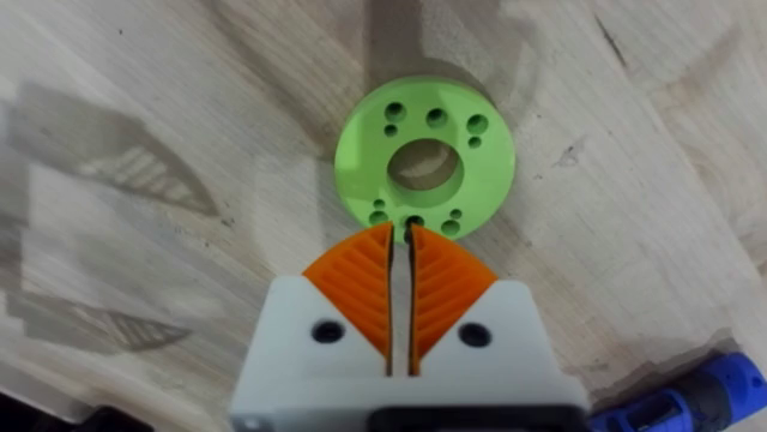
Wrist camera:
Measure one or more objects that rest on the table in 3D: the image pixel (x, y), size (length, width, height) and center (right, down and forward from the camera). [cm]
- green round disc: [399, 112]; [8.3, 7.7, 2.0]; [2.0, -2.9, 21.3] cm

